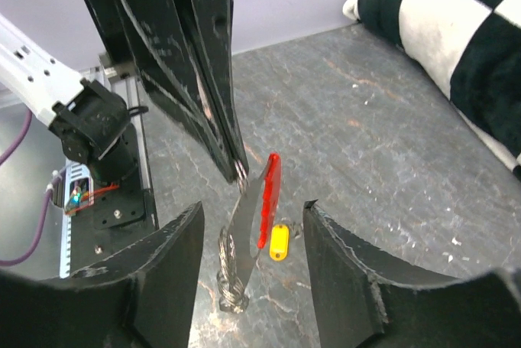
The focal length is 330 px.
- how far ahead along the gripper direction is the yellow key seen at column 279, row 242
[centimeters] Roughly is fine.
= 11
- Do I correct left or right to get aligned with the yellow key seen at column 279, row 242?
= right
